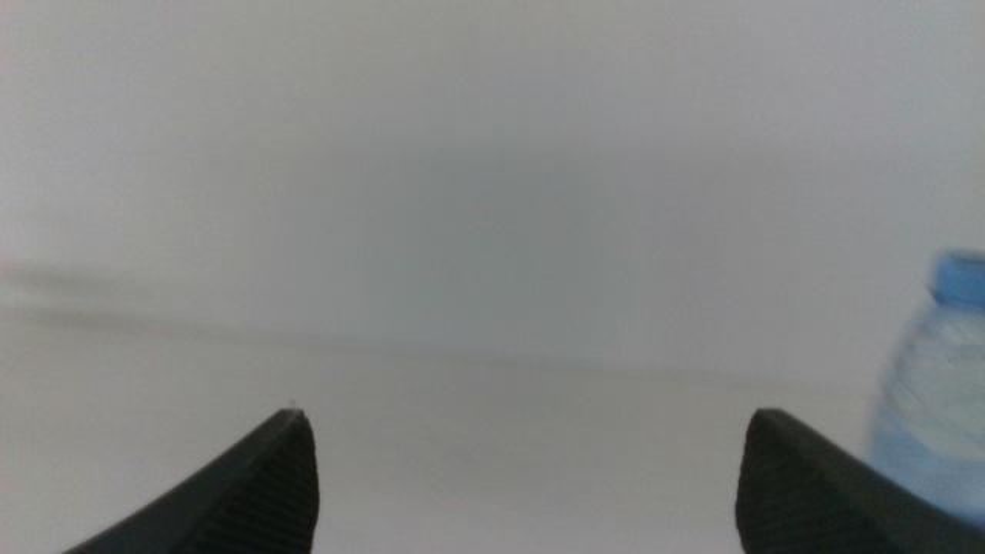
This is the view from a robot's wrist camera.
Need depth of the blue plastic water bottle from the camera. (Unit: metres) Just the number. 0.316
